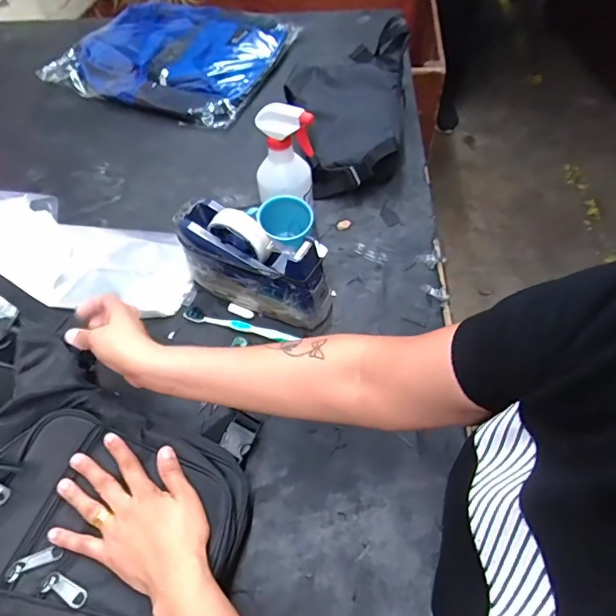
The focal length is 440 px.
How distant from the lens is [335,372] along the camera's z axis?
38.5 cm

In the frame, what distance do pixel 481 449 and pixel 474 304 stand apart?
142.5 centimetres

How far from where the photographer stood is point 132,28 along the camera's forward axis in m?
1.00

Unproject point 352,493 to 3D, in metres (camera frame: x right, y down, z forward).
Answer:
(0.047, 0.196, 0.470)

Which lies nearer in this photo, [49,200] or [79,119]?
[49,200]

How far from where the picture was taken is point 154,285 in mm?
625

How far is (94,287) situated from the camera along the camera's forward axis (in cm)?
61.9

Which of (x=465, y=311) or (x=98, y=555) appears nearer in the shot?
(x=98, y=555)

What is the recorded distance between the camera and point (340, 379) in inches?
15.11

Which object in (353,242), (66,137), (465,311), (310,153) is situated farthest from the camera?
(465,311)

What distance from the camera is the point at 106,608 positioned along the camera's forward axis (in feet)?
1.23

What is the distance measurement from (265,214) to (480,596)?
51.0 cm

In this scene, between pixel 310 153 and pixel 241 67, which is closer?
pixel 310 153

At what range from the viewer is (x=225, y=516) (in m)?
0.41

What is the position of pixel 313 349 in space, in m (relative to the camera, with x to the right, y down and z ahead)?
(0.005, 0.037, 0.399)

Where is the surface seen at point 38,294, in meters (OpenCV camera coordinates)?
(-0.382, -0.019, 0.630)

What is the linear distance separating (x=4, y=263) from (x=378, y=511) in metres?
0.60

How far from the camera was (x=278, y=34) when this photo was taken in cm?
100.4

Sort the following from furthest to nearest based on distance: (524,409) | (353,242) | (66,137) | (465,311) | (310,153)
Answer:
(465,311) → (66,137) → (353,242) → (310,153) → (524,409)

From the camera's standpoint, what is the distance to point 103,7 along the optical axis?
5.540ft

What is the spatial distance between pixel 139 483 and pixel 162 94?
76.0cm

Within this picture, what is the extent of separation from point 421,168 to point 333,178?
15.8 cm
